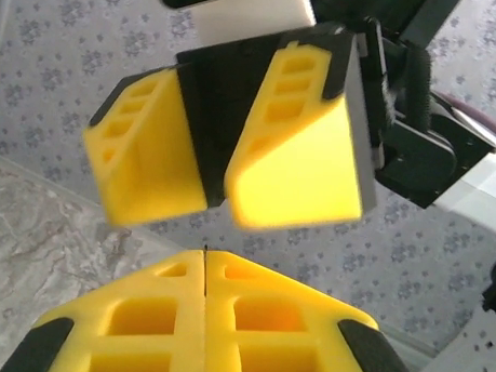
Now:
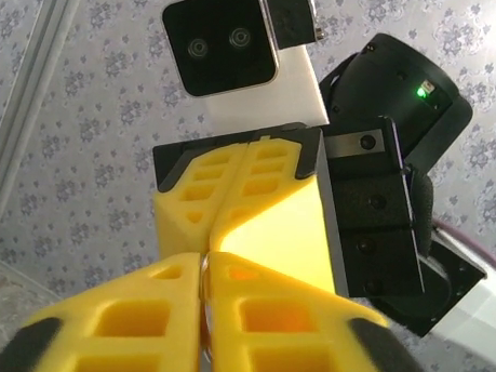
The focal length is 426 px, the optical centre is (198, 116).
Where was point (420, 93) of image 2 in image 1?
moved
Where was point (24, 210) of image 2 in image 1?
[9, 101]
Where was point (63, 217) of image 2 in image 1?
[52, 107]
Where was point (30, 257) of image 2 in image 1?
[23, 148]
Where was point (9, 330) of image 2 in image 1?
[10, 218]
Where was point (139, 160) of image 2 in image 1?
[129, 44]
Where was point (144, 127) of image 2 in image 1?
[131, 7]
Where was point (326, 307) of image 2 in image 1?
on the gripper
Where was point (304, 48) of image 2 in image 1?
moved
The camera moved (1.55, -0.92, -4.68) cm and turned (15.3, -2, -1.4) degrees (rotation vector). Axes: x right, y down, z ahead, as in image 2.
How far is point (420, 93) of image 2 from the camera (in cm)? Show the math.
Same point in image 1: it moved, so can't triangulate
Depth by eye ~ 22.2 cm
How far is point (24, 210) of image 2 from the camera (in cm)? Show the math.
Same point in image 1: (9, 101)
Lens distortion: small
Without the rotation = (9, 101) rotated by (-15.3, 2, 1.4) degrees = (21, 211)
Parallax in x = 21 - 24 = -3 px, too small to triangulate
Depth by eye ~ 82.3 cm
